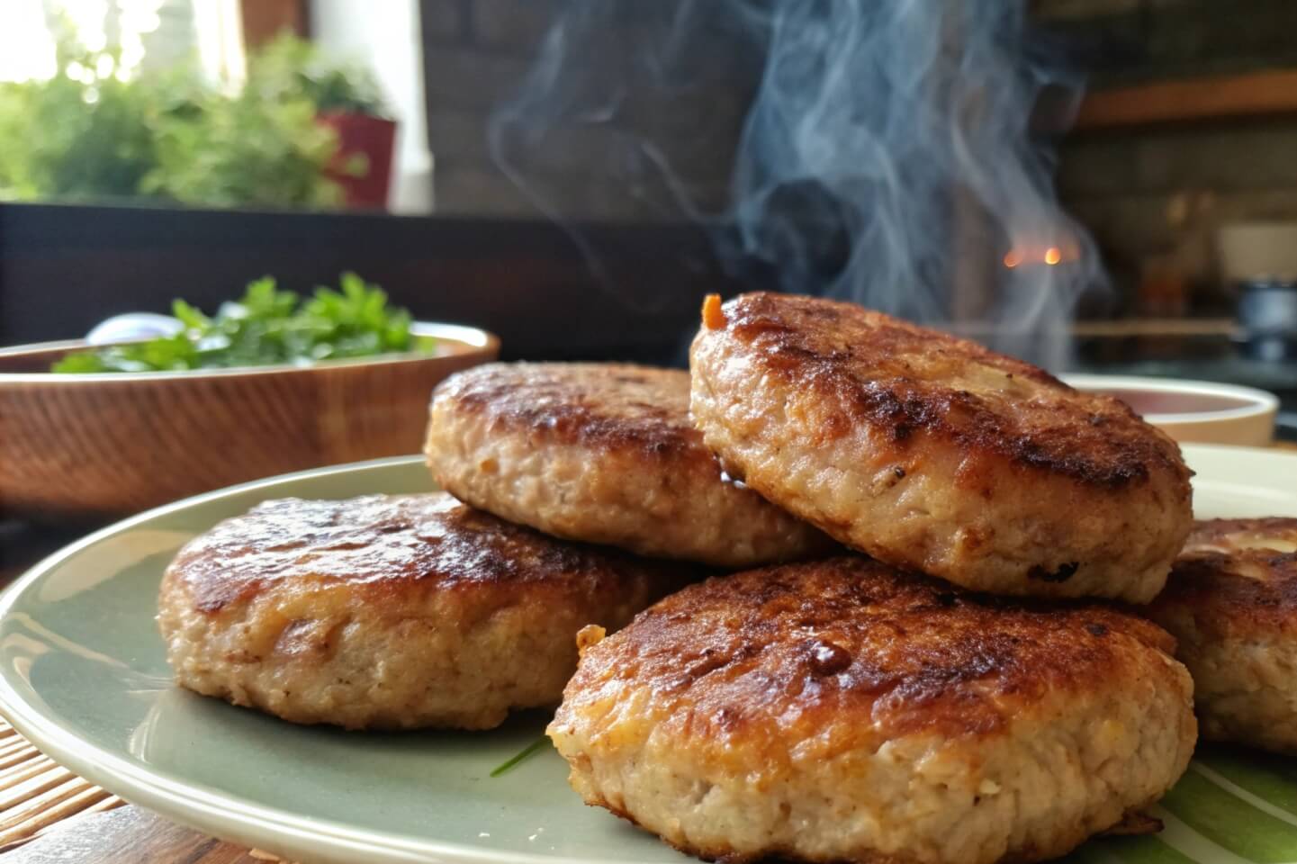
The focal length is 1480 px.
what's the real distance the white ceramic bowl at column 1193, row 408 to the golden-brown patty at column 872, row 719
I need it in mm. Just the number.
235
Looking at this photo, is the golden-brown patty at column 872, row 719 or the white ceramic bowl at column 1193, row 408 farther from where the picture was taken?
white ceramic bowl
